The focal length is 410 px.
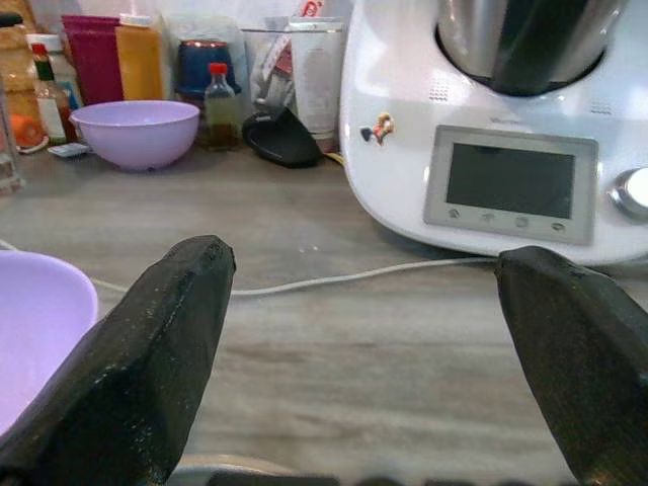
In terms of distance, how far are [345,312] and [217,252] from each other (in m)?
0.194

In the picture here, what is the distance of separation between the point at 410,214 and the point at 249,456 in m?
0.214

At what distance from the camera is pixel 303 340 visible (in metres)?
0.250

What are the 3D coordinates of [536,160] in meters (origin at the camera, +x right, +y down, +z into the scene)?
(0.167, -0.059, 0.324)

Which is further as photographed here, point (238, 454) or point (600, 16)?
point (600, 16)

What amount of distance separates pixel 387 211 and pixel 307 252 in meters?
0.074

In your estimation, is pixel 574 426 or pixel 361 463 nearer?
pixel 574 426

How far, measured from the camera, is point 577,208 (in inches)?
12.18

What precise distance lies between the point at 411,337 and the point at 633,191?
0.200 meters

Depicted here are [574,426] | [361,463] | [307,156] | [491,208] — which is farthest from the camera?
[307,156]

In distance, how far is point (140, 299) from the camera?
0.068m

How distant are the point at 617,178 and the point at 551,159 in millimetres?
47

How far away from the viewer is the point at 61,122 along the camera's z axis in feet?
1.823

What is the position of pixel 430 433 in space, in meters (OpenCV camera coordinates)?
(0.051, 0.095, 0.196)

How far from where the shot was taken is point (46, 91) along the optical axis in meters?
0.537

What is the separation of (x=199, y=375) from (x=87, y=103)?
640 millimetres

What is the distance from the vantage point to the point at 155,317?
6.4 cm

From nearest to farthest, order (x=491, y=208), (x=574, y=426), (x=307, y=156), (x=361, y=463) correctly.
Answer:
(x=574, y=426)
(x=361, y=463)
(x=491, y=208)
(x=307, y=156)

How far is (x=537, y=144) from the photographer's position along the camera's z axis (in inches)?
12.88

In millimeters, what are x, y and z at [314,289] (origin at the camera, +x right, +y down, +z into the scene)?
(-7, 39, 298)

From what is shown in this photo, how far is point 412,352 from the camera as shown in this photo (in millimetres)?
245

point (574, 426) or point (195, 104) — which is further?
point (195, 104)

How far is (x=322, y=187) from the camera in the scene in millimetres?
474
